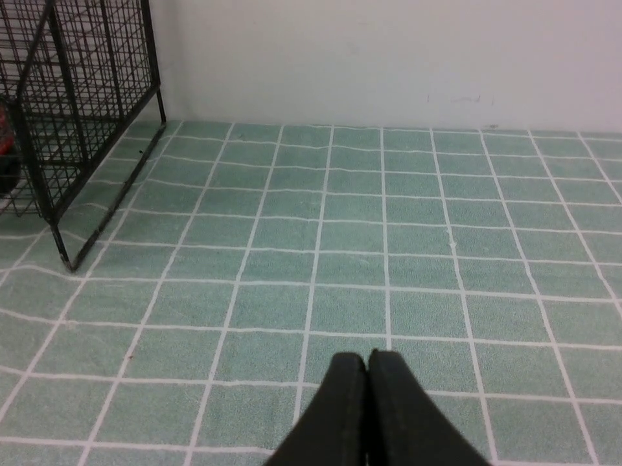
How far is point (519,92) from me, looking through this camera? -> The depth is 56 centimetres.
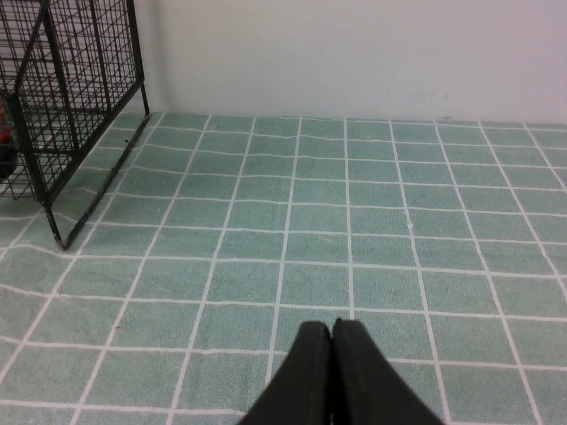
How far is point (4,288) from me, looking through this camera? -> The depth is 35 centimetres.
